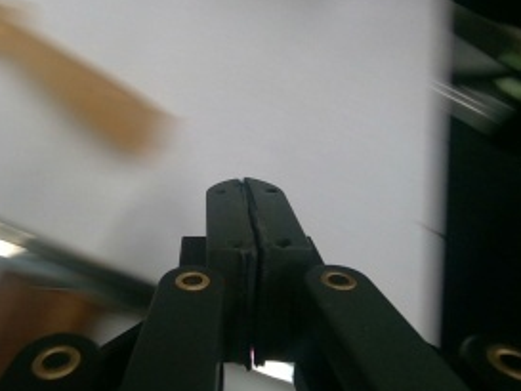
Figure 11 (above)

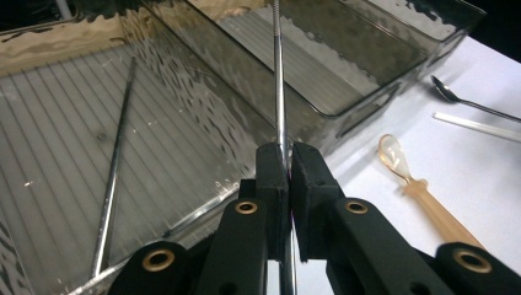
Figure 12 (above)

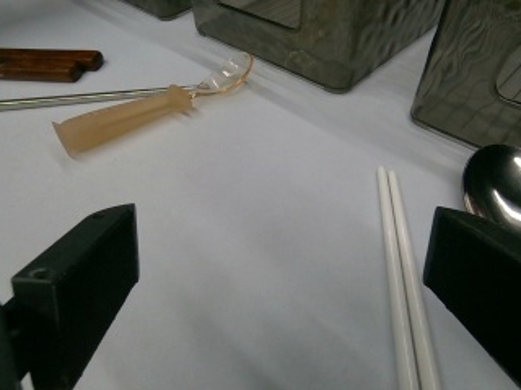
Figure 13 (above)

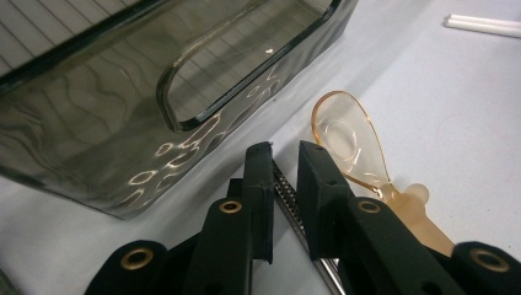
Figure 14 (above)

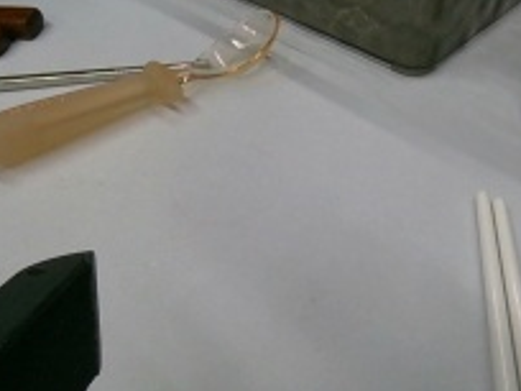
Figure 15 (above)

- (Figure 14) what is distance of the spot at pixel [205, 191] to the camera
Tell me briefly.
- Around 11.0 cm.
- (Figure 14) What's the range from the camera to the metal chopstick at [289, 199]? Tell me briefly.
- Looks like 9.5 cm.
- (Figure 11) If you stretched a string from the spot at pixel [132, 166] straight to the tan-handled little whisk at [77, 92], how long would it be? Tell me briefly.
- Roughly 3.1 cm.
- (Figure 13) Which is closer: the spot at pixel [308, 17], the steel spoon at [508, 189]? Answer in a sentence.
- The nearer one is the steel spoon at [508, 189].
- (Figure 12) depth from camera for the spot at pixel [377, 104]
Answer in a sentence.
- I'd say 25.4 cm.
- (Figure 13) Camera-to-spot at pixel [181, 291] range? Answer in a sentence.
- It's 14.4 cm away.
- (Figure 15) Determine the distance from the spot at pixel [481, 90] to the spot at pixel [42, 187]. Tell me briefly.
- Roughly 16.9 cm.
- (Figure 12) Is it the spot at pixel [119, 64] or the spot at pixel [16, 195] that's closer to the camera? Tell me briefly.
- Should be the spot at pixel [16, 195].
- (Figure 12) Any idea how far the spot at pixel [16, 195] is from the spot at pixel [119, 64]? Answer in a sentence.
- It's about 15.4 cm.
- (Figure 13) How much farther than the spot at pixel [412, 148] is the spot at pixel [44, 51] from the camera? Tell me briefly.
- By about 7.2 cm.
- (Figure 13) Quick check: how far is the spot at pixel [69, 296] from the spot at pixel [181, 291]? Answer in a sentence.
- They're about 8.6 cm apart.
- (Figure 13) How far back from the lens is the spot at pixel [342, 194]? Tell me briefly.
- About 17.4 cm from the camera.
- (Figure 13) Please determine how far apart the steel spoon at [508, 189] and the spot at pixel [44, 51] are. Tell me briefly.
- About 31.5 cm apart.
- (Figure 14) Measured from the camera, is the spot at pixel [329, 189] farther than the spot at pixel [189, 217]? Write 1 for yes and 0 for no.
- 0
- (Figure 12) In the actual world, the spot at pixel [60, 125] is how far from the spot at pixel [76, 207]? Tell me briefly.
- Somewhere around 8.0 cm.
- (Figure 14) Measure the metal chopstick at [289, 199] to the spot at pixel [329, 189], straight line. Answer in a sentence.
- I'd say 2.7 cm.
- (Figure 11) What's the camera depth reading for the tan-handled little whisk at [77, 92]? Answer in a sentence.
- It's 13.1 cm away.
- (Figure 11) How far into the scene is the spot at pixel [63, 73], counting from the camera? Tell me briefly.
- About 13.1 cm from the camera.
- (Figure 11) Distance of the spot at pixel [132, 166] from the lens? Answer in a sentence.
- It's roughly 13.4 cm from the lens.
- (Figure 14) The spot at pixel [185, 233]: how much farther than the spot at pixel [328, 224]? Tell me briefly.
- Around 3.0 cm, I think.
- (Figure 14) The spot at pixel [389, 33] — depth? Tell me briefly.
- Roughly 15.6 cm.
